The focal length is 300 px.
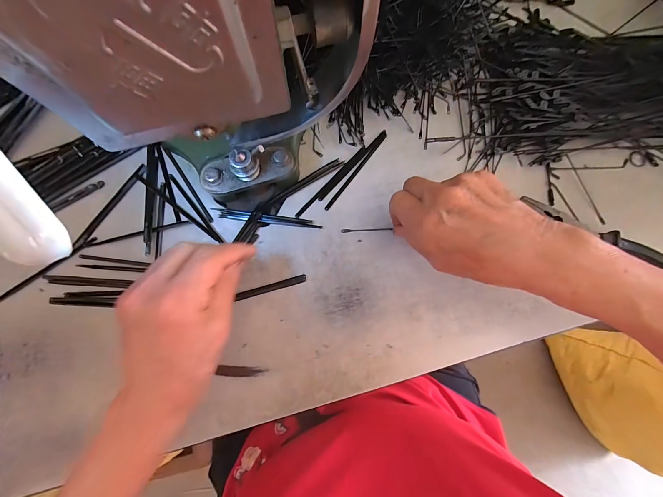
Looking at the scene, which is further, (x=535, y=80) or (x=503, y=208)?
(x=535, y=80)

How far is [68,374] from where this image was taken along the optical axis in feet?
0.846

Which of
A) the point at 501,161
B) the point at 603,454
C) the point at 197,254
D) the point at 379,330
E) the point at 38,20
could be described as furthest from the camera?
the point at 603,454

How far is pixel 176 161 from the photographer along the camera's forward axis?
0.294m

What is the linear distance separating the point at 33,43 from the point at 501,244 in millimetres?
235

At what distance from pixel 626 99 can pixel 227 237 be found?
422mm

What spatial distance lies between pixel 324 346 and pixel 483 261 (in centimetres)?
15.3

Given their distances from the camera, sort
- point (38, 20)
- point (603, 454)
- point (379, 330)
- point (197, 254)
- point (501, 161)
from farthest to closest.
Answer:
point (603, 454)
point (501, 161)
point (379, 330)
point (197, 254)
point (38, 20)

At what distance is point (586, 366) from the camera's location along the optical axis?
2.787ft

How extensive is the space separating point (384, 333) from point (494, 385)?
1038mm

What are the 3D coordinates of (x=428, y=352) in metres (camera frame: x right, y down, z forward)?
(0.090, 0.096, 0.275)

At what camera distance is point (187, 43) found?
9.4 centimetres

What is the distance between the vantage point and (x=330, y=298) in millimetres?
279

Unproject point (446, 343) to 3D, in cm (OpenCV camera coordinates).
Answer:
(10.7, 8.8, 27.7)

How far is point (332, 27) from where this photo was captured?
0.133m

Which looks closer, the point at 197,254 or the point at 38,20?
the point at 38,20

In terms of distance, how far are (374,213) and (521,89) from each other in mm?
189

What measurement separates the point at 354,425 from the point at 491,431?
0.626ft

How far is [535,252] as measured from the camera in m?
0.194

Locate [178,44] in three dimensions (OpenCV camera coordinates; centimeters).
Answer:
(-4.8, -6.5, 9.4)

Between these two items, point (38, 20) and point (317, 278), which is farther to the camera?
point (317, 278)

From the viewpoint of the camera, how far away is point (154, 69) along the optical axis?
10.0cm

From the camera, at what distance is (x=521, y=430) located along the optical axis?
1.006 m
